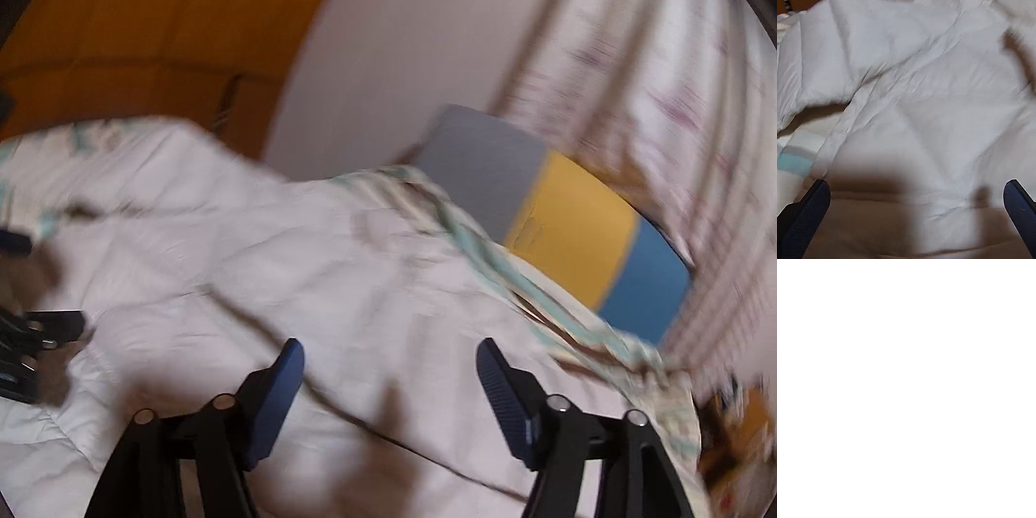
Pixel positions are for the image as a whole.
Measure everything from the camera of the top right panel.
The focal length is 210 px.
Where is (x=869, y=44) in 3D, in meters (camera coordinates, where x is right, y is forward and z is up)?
(-0.036, 0.188, 0.080)

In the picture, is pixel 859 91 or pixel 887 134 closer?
pixel 887 134

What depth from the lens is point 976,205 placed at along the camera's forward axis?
0.396ft

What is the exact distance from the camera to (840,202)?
12.2 centimetres

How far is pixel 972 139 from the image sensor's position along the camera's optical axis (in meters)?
0.14

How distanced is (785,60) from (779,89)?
0.04m

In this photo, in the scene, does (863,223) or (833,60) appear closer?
(863,223)

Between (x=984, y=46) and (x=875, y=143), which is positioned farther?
(x=984, y=46)

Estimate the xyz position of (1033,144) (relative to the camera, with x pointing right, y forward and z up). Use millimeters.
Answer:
(88, 129, -11)

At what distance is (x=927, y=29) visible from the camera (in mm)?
221

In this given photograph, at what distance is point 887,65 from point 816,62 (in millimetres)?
68

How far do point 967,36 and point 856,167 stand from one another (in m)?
0.18

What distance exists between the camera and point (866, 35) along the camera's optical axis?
0.627 feet

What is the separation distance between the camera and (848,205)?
12.0 cm

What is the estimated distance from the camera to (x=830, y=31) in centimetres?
19.5

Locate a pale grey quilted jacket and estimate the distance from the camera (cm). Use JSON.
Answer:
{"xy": [951, 107], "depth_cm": 15.9}

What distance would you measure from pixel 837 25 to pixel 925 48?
0.10 m

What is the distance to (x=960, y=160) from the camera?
137 millimetres
